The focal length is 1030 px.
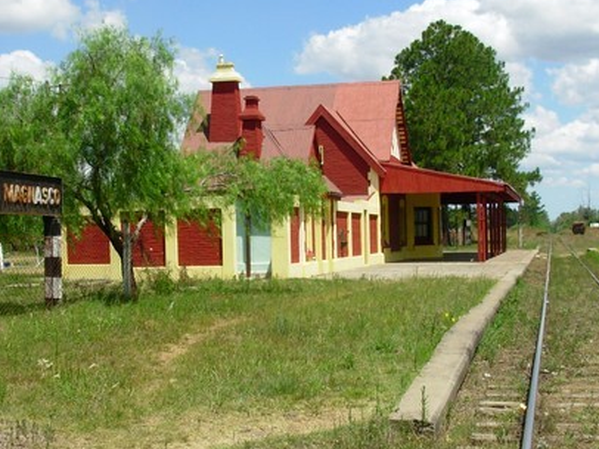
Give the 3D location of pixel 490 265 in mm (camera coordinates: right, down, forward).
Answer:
(7300, 1551, 39089)

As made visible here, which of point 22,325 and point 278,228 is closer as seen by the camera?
point 22,325

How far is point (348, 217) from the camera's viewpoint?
38065 mm

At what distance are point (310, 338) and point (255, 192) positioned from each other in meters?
10.00

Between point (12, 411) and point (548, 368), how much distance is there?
22.0 ft

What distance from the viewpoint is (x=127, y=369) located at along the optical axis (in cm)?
1122

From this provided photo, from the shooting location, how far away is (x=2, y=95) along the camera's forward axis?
20493mm

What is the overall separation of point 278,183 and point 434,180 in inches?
722

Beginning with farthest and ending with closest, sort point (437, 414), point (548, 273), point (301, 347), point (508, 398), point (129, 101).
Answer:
point (548, 273) > point (129, 101) > point (301, 347) > point (508, 398) > point (437, 414)

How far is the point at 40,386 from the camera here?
1004cm

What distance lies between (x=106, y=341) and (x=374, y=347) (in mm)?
3484

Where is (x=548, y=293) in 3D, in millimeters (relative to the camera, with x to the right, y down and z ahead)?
(6245, 1724, 25668)

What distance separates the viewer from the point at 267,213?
24.3 meters

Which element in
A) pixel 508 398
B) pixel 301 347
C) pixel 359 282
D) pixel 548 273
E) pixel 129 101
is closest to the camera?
pixel 508 398

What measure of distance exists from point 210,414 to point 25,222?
13.8 meters

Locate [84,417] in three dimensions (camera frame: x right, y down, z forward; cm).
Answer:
(-185, 166, 884)

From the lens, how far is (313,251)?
32.4m

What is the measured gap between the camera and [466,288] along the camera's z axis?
77.1 feet

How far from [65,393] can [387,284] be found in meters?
16.4

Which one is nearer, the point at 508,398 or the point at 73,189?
the point at 508,398

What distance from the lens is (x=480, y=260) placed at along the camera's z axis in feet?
137

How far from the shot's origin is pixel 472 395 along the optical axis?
11078 mm
